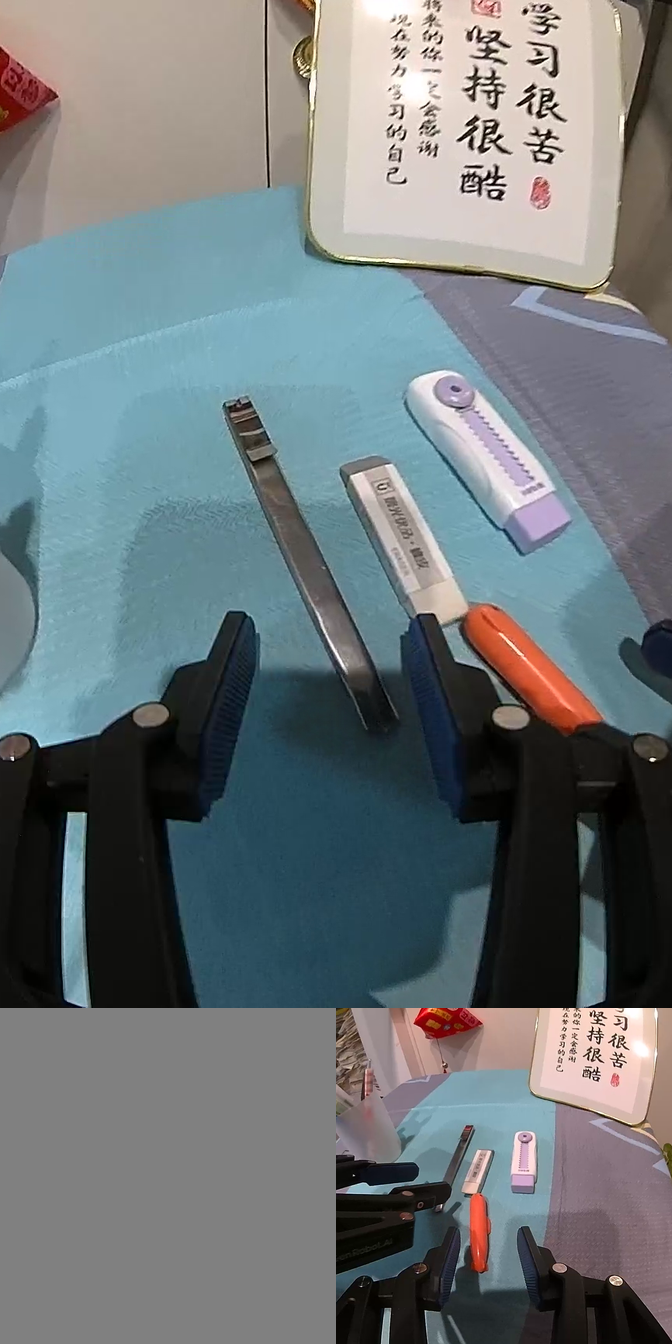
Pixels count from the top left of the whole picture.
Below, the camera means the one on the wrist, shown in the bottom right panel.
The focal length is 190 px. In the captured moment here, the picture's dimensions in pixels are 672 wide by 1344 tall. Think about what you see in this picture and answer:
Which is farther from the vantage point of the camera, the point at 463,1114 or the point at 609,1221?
the point at 463,1114

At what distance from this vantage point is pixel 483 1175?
0.18 meters

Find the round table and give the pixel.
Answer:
(615, 1186)

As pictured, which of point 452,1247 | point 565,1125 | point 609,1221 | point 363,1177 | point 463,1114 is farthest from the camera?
point 463,1114

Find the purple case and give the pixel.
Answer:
(523, 1162)

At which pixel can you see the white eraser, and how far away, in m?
(477, 1171), 0.186 m

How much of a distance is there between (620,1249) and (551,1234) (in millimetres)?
62

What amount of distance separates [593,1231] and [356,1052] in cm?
121.1

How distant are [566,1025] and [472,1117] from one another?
0.21 metres

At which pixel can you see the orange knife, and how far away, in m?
(479, 1231), 0.143 m

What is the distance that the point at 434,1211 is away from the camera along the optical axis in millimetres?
170

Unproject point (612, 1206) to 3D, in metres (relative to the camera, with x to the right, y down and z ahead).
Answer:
(0.100, 0.026, 0.157)

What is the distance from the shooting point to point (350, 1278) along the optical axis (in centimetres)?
12.1

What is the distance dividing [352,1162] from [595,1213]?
209 millimetres

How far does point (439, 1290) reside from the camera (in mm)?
62

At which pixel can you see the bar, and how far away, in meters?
(458, 1154), 0.214 meters

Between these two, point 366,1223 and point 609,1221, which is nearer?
point 366,1223

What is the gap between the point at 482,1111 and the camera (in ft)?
0.92

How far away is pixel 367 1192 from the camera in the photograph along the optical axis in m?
0.19

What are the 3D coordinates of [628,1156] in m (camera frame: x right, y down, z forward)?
(0.148, -0.024, 0.195)

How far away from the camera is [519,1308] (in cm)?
11.0

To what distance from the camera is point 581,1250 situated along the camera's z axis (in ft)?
0.44
